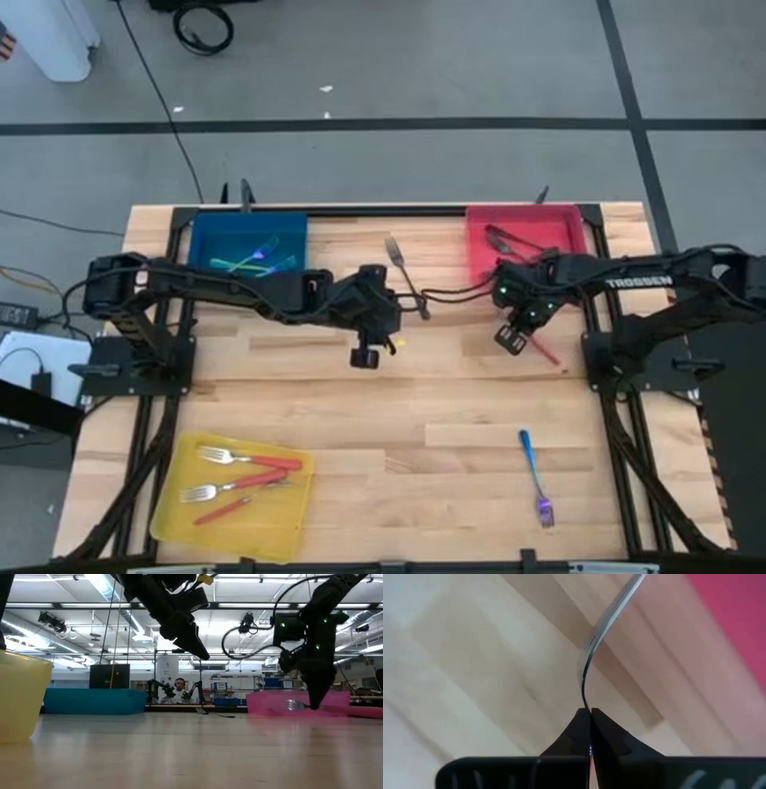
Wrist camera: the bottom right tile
* **distance from camera to the red-handled fork at 607,616:** 11 cm.
* **distance point 742,624 to point 636,614:** 6 cm.
* **line length point 666,664 to the red-handled fork at 607,616:** 5 cm.
* **camera depth of point 556,587:** 11 cm.
* **camera range to point 398,638:** 12 cm.
* **depth at point 746,707:** 12 cm.
